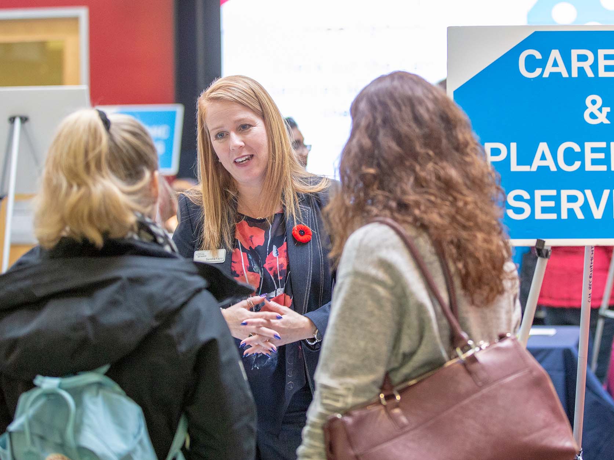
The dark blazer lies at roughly 7.6 feet from the camera.
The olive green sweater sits 5.9 feet from the camera.
